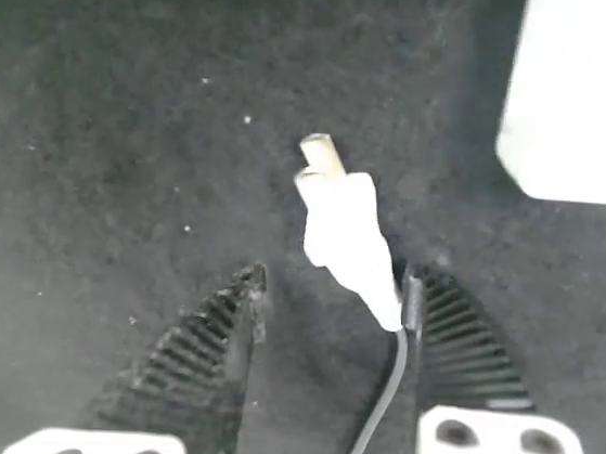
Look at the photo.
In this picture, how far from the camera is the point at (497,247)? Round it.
12 cm

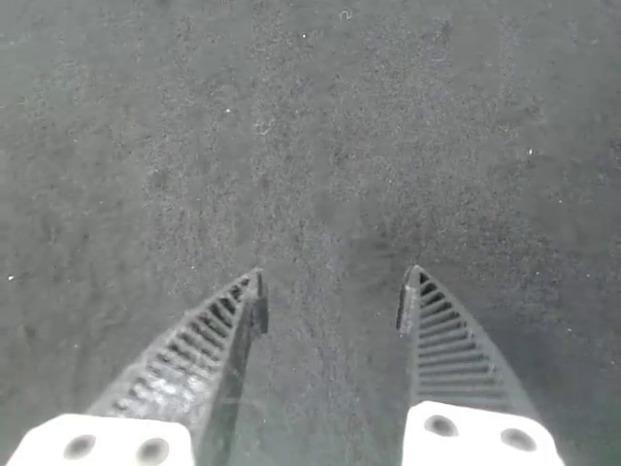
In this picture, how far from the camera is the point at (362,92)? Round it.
18 cm

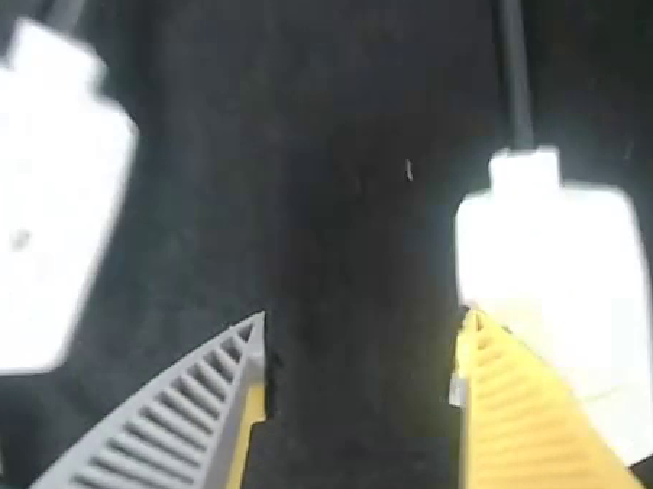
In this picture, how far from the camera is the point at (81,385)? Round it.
14 cm

